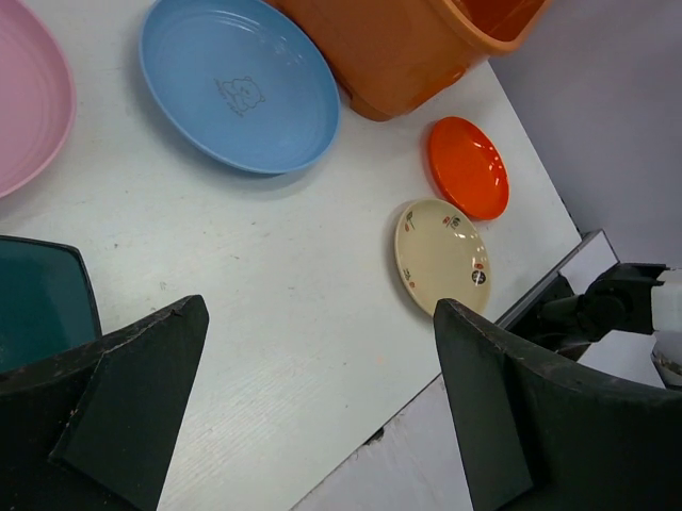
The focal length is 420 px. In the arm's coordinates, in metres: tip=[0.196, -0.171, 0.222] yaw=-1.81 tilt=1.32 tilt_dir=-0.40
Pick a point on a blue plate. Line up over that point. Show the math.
Blue plate: pixel (242, 82)
Where the gripper would land: (175, 370)
Gap right in the picture ≈ 0.020 m
Gap up in the picture ≈ 0.279 m
Picture right, in the arm's axes = (cos(yaw), sin(yaw)) = (cos(-1.81), sin(-1.81)) = (-0.237, -0.972)
Picture up, in the arm's axes = (-sin(yaw), cos(yaw)) = (0.972, -0.237)
Move = gap right × picture right + gap up × picture up = 0.020 × (-0.237, -0.972) + 0.279 × (0.972, -0.237) = (0.266, -0.086) m
Goal = tip + move = (0.196, -0.171) + (0.266, -0.086) = (0.462, -0.257) m
Length of the move = √(0.266² + (-0.086)²) = 0.280 m
Lined up before the move (within 0.02 m)? 0.280 ≥ 0.02, so no
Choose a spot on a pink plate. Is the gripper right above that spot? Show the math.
Pink plate: pixel (36, 82)
Where the gripper would land: (175, 370)
Gap right in the picture ≈ -0.136 m
Gap up in the picture ≈ 0.202 m
Picture right, in the arm's axes = (cos(yaw), sin(yaw)) = (cos(-1.81), sin(-1.81)) = (-0.237, -0.972)
Picture up, in the arm's axes = (-sin(yaw), cos(yaw)) = (0.972, -0.237)
Move = gap right × picture right + gap up × picture up = -0.136 × (-0.237, -0.972) + 0.202 × (0.972, -0.237) = (0.229, 0.084) m
Goal = tip + move = (0.196, -0.171) + (0.229, 0.084) = (0.425, -0.087) m
Length of the move = √(0.229² + 0.084²) = 0.244 m
Lined up (within 0.02 m)? 0.244 ≥ 0.02, so no
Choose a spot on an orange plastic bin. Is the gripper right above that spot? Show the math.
Orange plastic bin: pixel (394, 52)
Where the gripper would land: (175, 370)
Gap right in the picture ≈ 0.138 m
Gap up in the picture ≈ 0.303 m
Picture right, in the arm's axes = (cos(yaw), sin(yaw)) = (cos(-1.81), sin(-1.81)) = (-0.237, -0.972)
Picture up, in the arm's axes = (-sin(yaw), cos(yaw)) = (0.972, -0.237)
Move = gap right × picture right + gap up × picture up = 0.138 × (-0.237, -0.972) + 0.303 × (0.972, -0.237) = (0.262, -0.206) m
Goal = tip + move = (0.196, -0.171) + (0.262, -0.206) = (0.458, -0.377) m
Length of the move = √(0.262² + (-0.206)²) = 0.333 m
Lined up (within 0.02 m)? 0.333 ≥ 0.02, so no
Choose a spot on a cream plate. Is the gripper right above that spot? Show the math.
Cream plate: pixel (441, 256)
Where the gripper would land: (175, 370)
Gap right in the picture ≈ 0.283 m
Gap up in the picture ≈ 0.155 m
Picture right, in the arm's axes = (cos(yaw), sin(yaw)) = (cos(-1.81), sin(-1.81)) = (-0.237, -0.972)
Picture up, in the arm's axes = (-sin(yaw), cos(yaw)) = (0.972, -0.237)
Move = gap right × picture right + gap up × picture up = 0.283 × (-0.237, -0.972) + 0.155 × (0.972, -0.237) = (0.084, -0.312) m
Goal = tip + move = (0.196, -0.171) + (0.084, -0.312) = (0.280, -0.483) m
Length of the move = √(0.084² + (-0.312)²) = 0.323 m
Lined up (within 0.02 m)? 0.323 ≥ 0.02, so no
